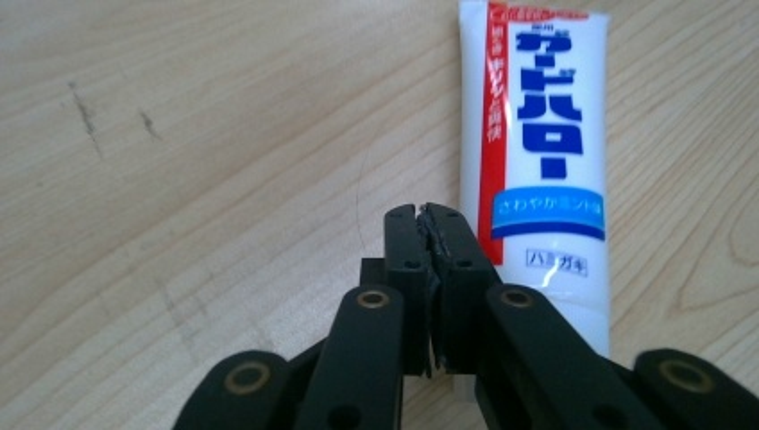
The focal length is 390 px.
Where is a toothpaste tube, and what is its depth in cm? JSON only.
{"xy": [534, 49], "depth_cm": 13.5}
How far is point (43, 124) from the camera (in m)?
0.156
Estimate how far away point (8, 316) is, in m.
0.130
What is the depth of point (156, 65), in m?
0.164
